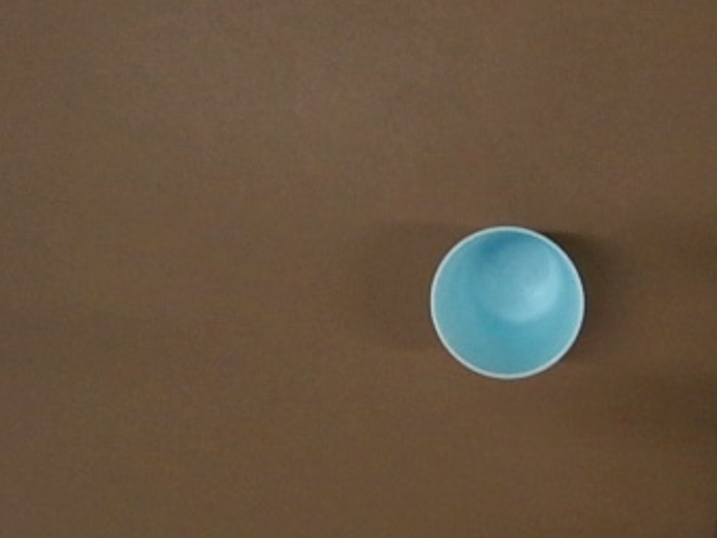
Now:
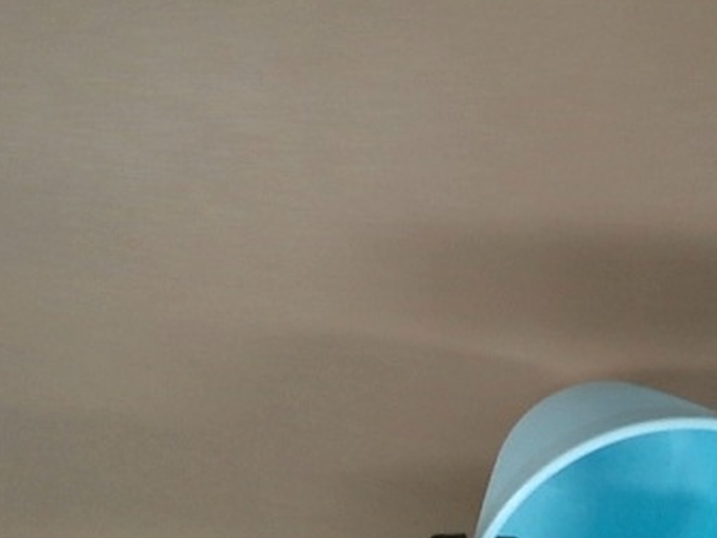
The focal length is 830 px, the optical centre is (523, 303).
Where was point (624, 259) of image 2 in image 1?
[619, 148]
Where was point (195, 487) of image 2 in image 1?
[401, 271]
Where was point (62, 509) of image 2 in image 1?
[334, 283]
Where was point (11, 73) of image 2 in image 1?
[309, 60]
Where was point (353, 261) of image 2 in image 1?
[480, 152]
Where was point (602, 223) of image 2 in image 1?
[608, 129]
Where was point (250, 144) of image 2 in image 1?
[428, 93]
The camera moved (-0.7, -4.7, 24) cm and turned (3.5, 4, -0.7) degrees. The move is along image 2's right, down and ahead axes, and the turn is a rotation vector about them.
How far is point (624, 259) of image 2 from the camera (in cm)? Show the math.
Match in image 1: (619, 148)
Lens distortion: small
With the camera's turn undone = (619, 148) rotated by (-3.5, -4, 0.7) degrees = (562, 201)
Parallax in x = 562 − 624 = -62 px
Pixels from centre = 562 − 523 = 39 px
Depth = (focal length × move right − pixels from centre × move ahead) ÷ parallax = (830 × (-0.7) − 39 × 24) ÷ (-62) = (-581 − 936) ÷ (-62) = -1517 ÷ (-62) = 24.5 cm
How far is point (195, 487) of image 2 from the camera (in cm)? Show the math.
Match in image 1: (401, 271)
Lens distortion: small
With the camera's turn undone = (401, 271) rotated by (-3.5, -4, 0.7) degrees = (341, 320)
Parallax in y = 320 − 487 = -167 px
Pixels from centre = 320 − 303 = 17 px
Depth = (focal length × move down − pixels from centre × move ahead) ÷ parallax = (830 × (-4.7) − 17 × 24) ÷ (-167) = (-3901 − 408) ÷ (-167) = -4309 ÷ (-167) = 25.8 cm
